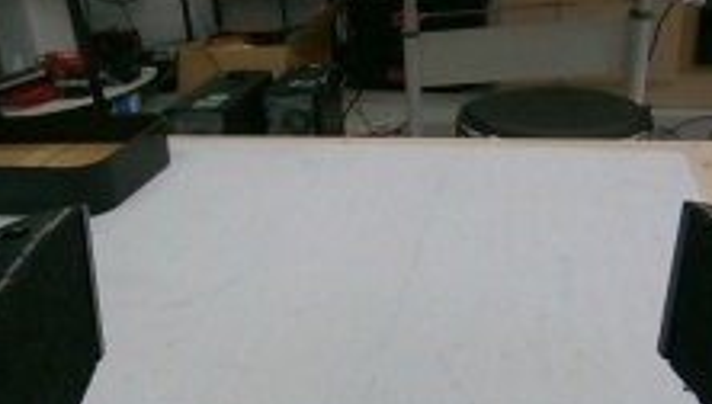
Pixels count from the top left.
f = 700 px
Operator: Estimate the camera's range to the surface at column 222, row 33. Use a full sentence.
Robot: The depth of the surface at column 222, row 33 is 3.09 metres.
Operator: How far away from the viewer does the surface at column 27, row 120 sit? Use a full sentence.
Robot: The depth at the surface at column 27, row 120 is 0.48 metres.
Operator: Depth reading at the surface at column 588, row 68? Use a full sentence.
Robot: The distance from the camera to the surface at column 588, row 68 is 1.93 metres.
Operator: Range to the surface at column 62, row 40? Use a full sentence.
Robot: The surface at column 62, row 40 has a depth from the camera of 3.10 metres.
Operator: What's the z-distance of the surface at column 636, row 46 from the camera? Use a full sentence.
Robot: The distance between the camera and the surface at column 636, row 46 comes out to 1.82 metres.
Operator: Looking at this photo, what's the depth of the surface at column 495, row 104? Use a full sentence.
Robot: The surface at column 495, row 104 appears at a camera distance of 1.28 metres.
